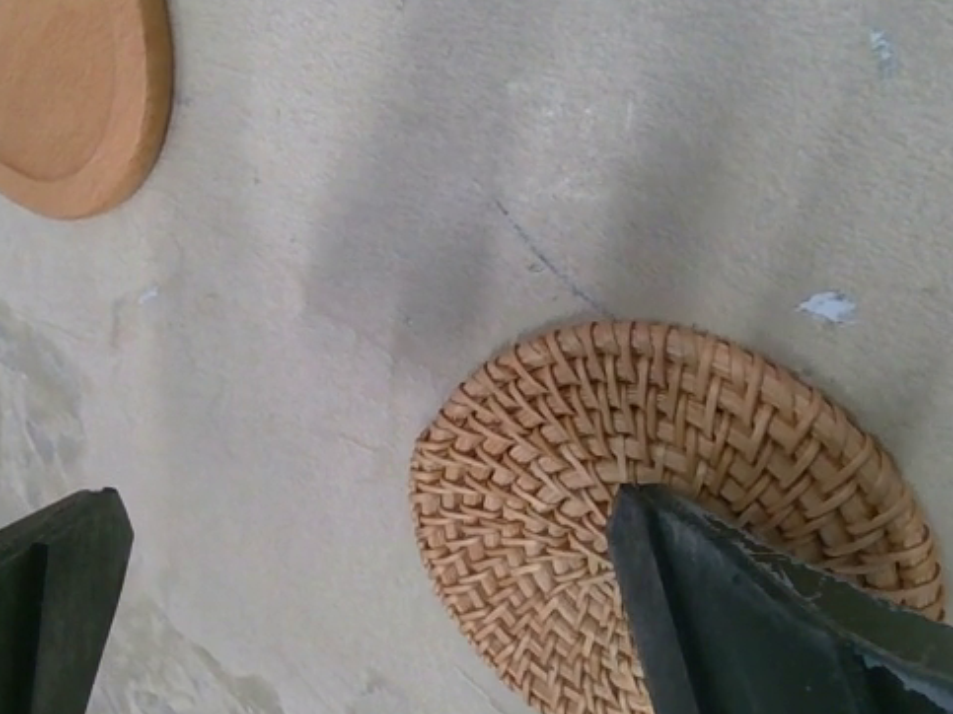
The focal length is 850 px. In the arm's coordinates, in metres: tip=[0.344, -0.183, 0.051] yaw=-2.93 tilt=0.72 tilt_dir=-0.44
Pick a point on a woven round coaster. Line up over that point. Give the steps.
Woven round coaster: pixel (616, 403)
Going straight down, the gripper lands at: (461, 437)
Error right in the picture ~ 0.031 m
Error up in the picture ~ 0.016 m
Picture right, in the arm's axes = (cos(yaw), sin(yaw)) = (cos(-2.93), sin(-2.93)) = (-0.978, -0.210)
Picture up, in the arm's axes = (-sin(yaw), cos(yaw)) = (0.210, -0.978)
Move = error right * picture right + error up * picture up = 0.031 * (-0.978, -0.210) + 0.016 * (0.210, -0.978) = (-0.027, -0.022) m
Goal = tip + move = (0.344, -0.183) + (-0.027, -0.022) = (0.317, -0.205) m
Length of the move = sqrt((-0.027)**2 + (-0.022)**2) = 0.035 m
Lined up before moving (within 0.02 m)? 0.035 >= 0.02, so no
